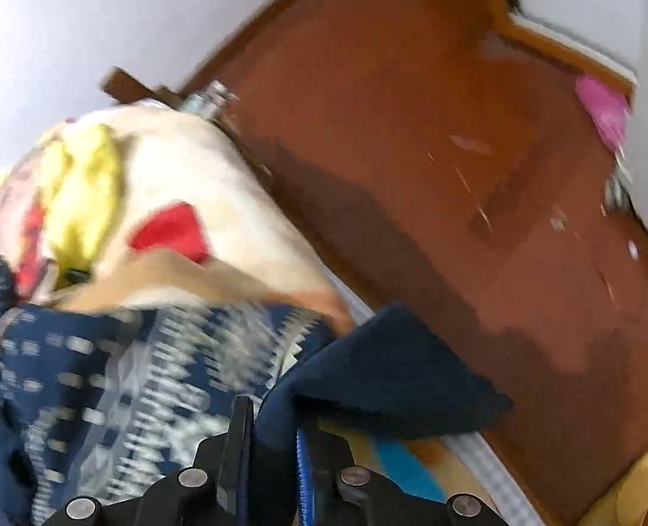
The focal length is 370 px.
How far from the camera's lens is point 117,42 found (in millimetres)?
1052

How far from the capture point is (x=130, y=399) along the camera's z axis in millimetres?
153

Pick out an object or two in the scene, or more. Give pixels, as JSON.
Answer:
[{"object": "jacket", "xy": [385, 371]}]

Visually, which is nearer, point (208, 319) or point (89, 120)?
point (208, 319)

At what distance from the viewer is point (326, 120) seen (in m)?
0.978

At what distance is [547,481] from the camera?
0.460 metres

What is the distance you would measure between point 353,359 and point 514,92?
908 mm

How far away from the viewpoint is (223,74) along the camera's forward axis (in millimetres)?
1341

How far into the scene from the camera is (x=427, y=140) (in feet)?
2.656

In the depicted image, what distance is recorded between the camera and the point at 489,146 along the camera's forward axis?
0.733 meters

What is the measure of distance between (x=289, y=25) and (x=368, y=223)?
1.030m

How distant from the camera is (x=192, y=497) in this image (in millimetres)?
62

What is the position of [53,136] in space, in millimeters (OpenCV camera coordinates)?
(-435, -231, 463)

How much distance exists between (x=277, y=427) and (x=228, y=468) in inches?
1.08

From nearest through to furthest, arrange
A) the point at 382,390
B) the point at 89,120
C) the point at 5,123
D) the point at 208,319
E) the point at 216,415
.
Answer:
the point at 382,390, the point at 216,415, the point at 208,319, the point at 89,120, the point at 5,123

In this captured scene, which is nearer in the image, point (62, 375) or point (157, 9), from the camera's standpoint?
point (62, 375)

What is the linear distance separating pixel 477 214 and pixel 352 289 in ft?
0.997

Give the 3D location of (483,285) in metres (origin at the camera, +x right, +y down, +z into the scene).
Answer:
(0.302, 0.034, 0.644)
